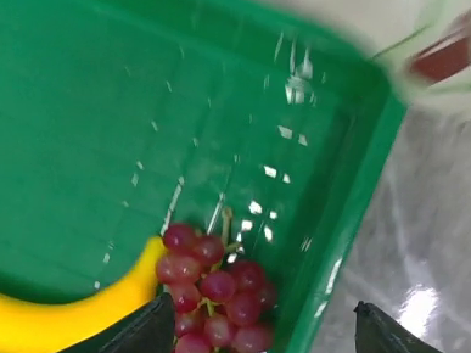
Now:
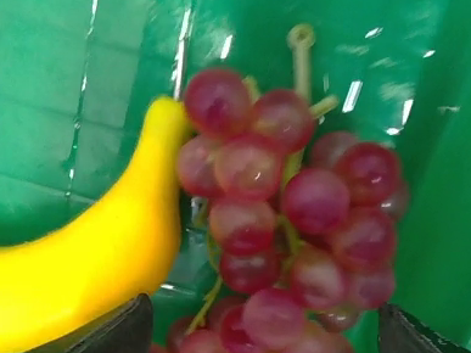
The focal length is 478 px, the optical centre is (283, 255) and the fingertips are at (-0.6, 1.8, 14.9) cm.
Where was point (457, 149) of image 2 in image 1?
[307, 276]
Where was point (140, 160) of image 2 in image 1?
[138, 265]
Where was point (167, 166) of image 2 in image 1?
[152, 269]
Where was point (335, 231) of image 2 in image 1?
[227, 303]
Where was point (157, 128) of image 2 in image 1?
[150, 250]
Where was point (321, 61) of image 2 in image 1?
[236, 225]
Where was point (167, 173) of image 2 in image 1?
[151, 273]
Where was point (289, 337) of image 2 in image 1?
out of view
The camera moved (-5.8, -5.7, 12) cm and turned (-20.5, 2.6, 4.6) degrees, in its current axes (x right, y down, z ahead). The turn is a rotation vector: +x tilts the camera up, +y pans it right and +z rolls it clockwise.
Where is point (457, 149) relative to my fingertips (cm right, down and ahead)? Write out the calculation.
Same point in image 1: (307, 276)
Lens distortion: small
Corrected for the turn = (307, 276) rotated by (20.5, -2.6, -4.6) degrees = (280, 99)
Disparity in x = 280 - 457 = -177 px
Pixels from centre = 280 - 283 = -3 px
Depth = (focal length * move right - pixels from centre * move ahead) / disparity = (478 * (-5.8) - (-3) * 12) / (-177) = (-2772.4 - (-36)) / (-177) = -2736.4 / (-177) = 15.5 cm
Right of the camera = (x - centre x) * depth / focal length = (457 - 283) * 15.5 / 478 = 5.6 cm
Down from the camera = (y - centre y) * depth / focal length = (149 - 255) * 15.5 / 478 = -3.4 cm
Offset = (right, down, depth) - fingertips = (5.6, -3.4, 15.5) - (-0.6, 1.8, 14.9) = (6.2, -5.2, 0.6) cm
Between the fingers? no
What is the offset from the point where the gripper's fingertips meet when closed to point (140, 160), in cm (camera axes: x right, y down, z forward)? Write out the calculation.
Same point in image 1: (138, 265)
Lens distortion: small
Corrected for the turn = (138, 265) rotated by (20.5, -2.6, -4.6) degrees = (99, 100)
Disparity in y = 100 - 160 = -60 px
Pixels from centre = 100 - 255 = -155 px
Depth = (focal length * move down - pixels from centre * move ahead) / disparity = (478 * (-5.7) - (-155) * 12) / (-60) = (-2724.6 - (-1860)) / (-60) = -864.6 / (-60) = 14.4 cm
Right of the camera = (x - centre x) * depth / focal length = (140 - 283) * 14.4 / 478 = -4.3 cm
Down from the camera = (y - centre y) * depth / focal length = (160 - 255) * 14.4 / 478 = -2.9 cm
Offset = (right, down, depth) - fingertips = (-4.3, -2.9, 14.4) - (-0.6, 1.8, 14.9) = (-3.7, -4.7, -0.5) cm
Between the fingers? no
